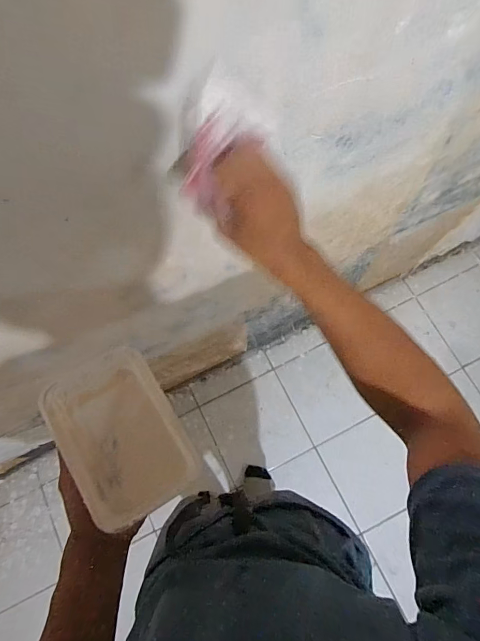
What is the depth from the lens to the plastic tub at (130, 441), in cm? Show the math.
Edges: (84, 368), (159, 508)
Real size across the view ≈ 17.3 cm
Apparent size = √((159 - 84)² + (508 - 368)²) = 159 px
Focal length ≈ 400 px
Distance = focal length × real size / apparent size = 400 × 17.3 / 159 = 43.5 cm
